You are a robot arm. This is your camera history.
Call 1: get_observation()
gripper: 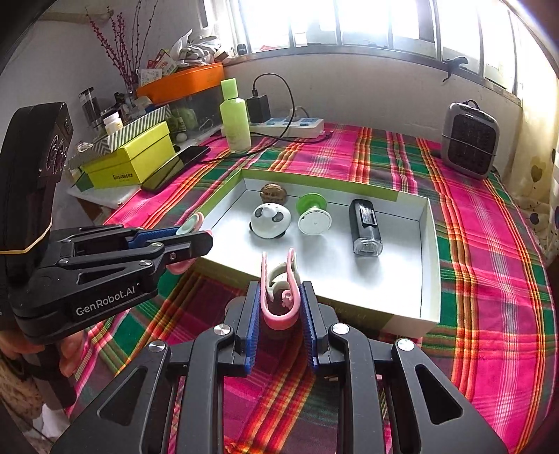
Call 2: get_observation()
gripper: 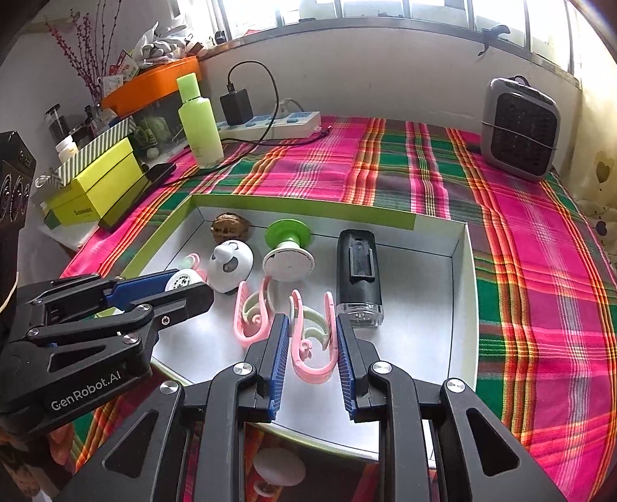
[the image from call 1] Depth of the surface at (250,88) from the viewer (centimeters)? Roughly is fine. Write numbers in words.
Fifty-seven centimetres.

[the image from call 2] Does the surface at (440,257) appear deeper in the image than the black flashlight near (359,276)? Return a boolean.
True

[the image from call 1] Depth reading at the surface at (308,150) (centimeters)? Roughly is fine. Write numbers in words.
Thirty-seven centimetres.

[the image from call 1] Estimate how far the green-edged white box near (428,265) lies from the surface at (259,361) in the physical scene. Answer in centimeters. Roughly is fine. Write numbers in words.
Seventeen centimetres.

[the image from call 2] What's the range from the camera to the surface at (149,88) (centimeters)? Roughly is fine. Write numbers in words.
Thirty-five centimetres.

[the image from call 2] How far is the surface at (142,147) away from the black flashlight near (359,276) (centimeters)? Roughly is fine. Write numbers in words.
Sixty-three centimetres.

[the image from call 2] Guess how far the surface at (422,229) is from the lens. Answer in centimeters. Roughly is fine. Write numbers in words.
Sixteen centimetres.

